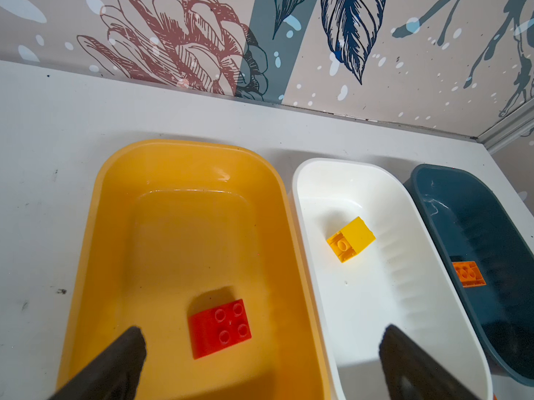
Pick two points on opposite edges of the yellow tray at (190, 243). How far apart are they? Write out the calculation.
Real size ≈ 16.3 cm
Edges: (76, 279), (307, 279)
Size in the image = 307 - 76 = 231 px
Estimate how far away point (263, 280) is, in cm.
25.4
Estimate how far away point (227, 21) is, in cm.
33.4
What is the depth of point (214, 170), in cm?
26.4
